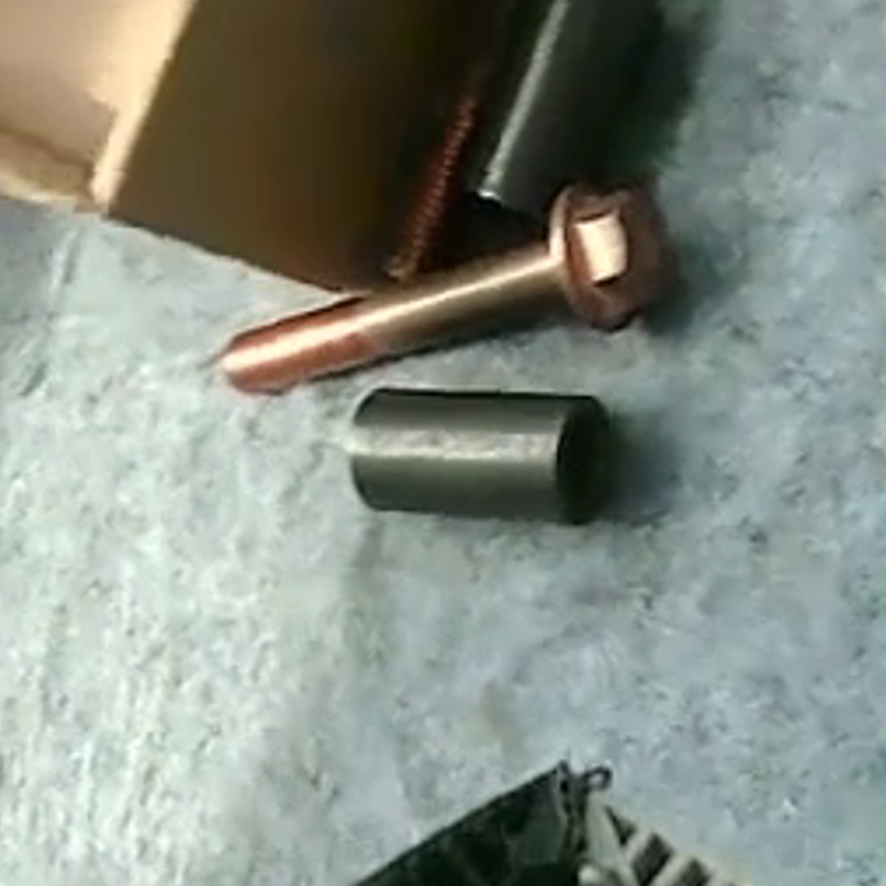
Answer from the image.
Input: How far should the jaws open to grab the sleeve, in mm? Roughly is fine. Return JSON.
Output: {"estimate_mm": 17}
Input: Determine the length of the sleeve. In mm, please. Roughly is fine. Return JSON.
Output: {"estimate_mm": 38}
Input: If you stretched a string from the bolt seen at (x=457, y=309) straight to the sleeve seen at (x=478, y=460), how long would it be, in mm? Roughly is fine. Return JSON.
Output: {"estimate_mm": 25}
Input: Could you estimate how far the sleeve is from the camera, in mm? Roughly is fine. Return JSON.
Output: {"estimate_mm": 214}
